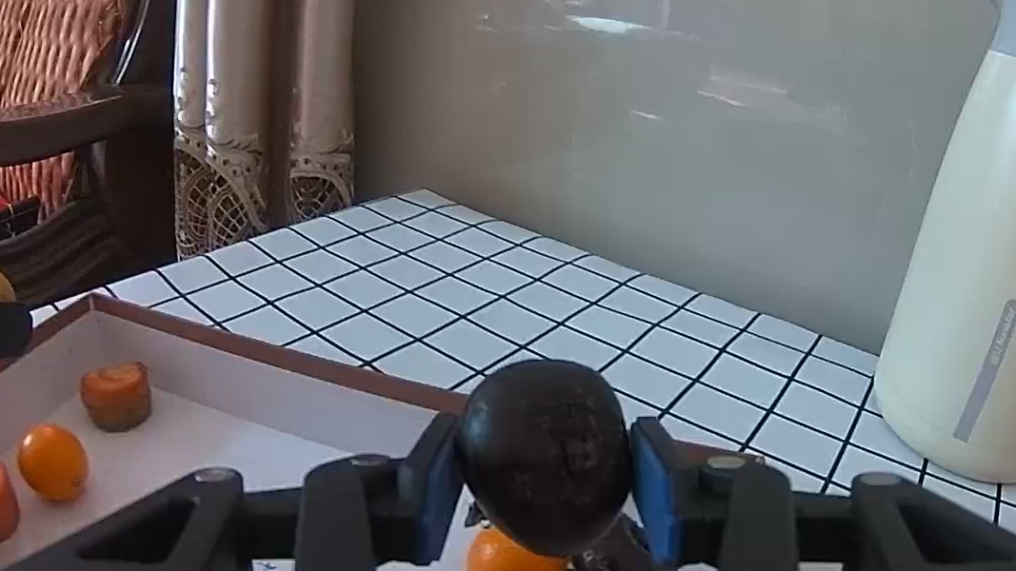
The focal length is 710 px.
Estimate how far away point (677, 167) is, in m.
0.54
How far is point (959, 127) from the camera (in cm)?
33.1
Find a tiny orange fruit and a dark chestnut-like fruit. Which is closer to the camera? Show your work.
Tiny orange fruit: pixel (54, 465), depth: about 23.1 cm
Dark chestnut-like fruit: pixel (542, 448), depth: about 12.7 cm
Compare the depths: 12.7 < 23.1
Closer to the camera: dark chestnut-like fruit
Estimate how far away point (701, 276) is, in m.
0.55
